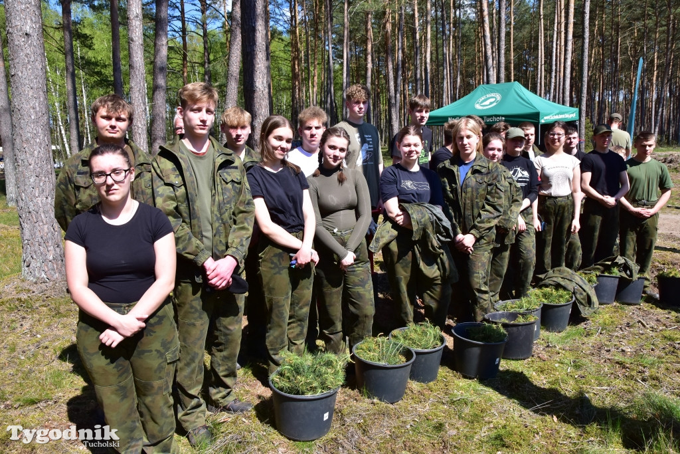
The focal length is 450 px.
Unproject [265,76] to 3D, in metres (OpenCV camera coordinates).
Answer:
(-0.98, -1.99, 5.90)

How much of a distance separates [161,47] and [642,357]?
1063cm

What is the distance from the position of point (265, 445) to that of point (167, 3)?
10.8 metres

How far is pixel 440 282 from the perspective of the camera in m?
4.25

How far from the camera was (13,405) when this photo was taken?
3.41 meters

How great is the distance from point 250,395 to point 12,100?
15.8 ft

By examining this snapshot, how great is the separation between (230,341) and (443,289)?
6.86 ft

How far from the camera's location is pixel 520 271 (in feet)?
16.8

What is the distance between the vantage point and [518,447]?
2996 millimetres

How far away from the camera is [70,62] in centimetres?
1625

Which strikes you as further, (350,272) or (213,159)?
(350,272)

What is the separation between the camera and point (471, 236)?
4.36 m

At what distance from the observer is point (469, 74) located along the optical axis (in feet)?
133

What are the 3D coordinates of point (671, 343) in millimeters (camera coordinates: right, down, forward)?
(3464, 1221, 4660)

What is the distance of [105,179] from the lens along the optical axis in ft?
7.59

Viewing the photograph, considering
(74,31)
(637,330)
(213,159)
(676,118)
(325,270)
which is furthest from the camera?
(676,118)

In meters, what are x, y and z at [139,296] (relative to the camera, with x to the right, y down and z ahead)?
(-1.10, 0.38, 2.45)

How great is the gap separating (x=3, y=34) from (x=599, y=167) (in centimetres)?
2823

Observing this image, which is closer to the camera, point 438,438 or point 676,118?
point 438,438

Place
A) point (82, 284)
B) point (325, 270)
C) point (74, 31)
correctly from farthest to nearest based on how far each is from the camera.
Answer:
point (74, 31)
point (325, 270)
point (82, 284)

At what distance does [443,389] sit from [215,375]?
1848 millimetres

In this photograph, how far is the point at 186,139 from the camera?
3.00 meters

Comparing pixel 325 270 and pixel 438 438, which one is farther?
pixel 325 270
